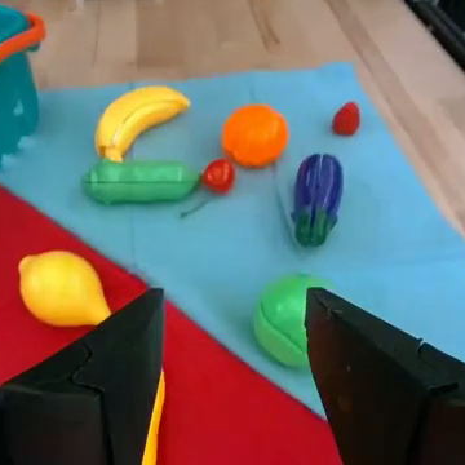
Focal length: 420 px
Prompt: how much further does the gripper need to advance to be level with the lemon at (63, 287)
Response: roughly 119 millimeters

Prompt: How far is the green pepper at (283, 318) laterally from where the fingertips are?
Response: right by 38 millimeters

Prompt: The gripper must shift which way to line up with the lemon at (63, 287), left or right?
Response: left

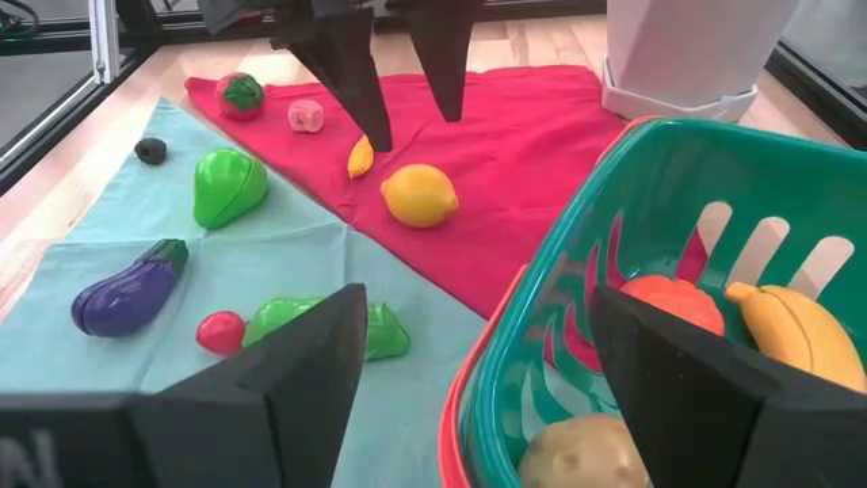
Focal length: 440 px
Prompt: how much further does the gripper need to advance to be level with the banana at (794, 332)
Response: roughly 80 millimeters

Prompt: How far is the banana at (794, 332) laterally from where the fingertips are?
Response: right by 156 millimeters

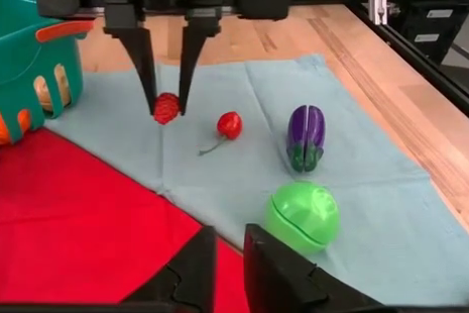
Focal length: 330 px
Prompt: how much further does the gripper need to advance to be level with the green pear at (303, 214)
Response: roughly 91 millimeters

Prompt: How far is the green pear at (303, 214) laterally from where the fingertips are?
Response: right by 55 millimeters

